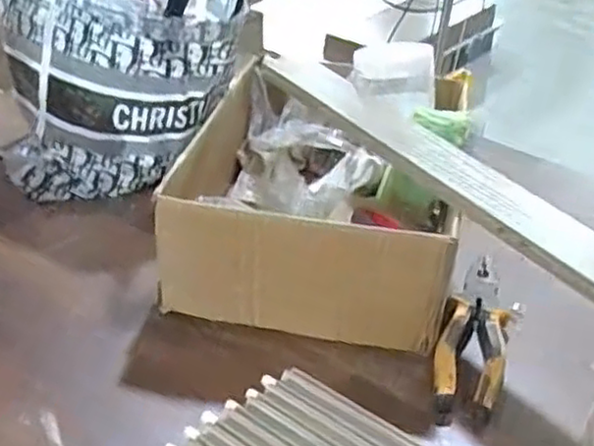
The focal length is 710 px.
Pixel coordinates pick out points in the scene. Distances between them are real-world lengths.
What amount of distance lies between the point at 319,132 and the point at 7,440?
42.9 cm

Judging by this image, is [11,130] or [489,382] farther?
[11,130]

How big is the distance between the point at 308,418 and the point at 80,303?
255 mm

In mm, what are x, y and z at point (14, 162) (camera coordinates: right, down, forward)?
(-308, -66, 773)

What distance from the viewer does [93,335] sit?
1.974 feet

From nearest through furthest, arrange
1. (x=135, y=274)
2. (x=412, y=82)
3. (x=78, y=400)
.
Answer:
1. (x=78, y=400)
2. (x=135, y=274)
3. (x=412, y=82)

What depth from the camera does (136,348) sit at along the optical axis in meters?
0.595

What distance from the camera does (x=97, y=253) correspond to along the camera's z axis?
689mm

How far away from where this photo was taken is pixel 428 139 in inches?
25.43

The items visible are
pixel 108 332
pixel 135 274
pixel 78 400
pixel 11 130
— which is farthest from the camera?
pixel 11 130

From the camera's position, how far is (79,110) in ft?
2.395

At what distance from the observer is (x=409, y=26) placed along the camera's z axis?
1.650 m

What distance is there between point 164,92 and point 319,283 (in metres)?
0.269

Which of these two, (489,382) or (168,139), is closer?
(489,382)

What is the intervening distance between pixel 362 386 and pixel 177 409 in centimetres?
14.9

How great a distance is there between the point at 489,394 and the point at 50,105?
516mm

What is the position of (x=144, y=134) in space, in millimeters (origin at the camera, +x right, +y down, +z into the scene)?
(-160, -93, 745)

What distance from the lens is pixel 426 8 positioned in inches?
64.33

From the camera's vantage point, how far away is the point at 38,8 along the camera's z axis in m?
0.717

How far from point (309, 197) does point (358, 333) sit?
0.150 m

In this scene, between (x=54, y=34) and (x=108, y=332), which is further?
(x=54, y=34)

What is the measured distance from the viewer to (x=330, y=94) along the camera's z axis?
2.277 feet

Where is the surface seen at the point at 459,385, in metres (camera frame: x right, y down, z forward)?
(0.134, 0.134, 0.583)
